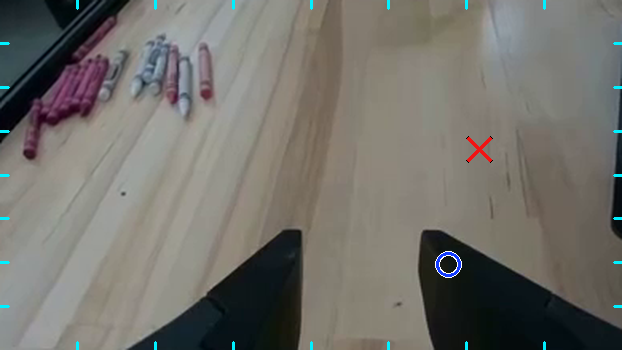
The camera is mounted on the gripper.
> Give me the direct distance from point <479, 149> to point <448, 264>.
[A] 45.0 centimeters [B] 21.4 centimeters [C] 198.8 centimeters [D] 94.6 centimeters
B
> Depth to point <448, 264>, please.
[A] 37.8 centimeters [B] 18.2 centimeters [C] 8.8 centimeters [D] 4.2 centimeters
C
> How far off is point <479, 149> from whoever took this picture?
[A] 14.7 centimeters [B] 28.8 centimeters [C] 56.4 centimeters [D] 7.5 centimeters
B
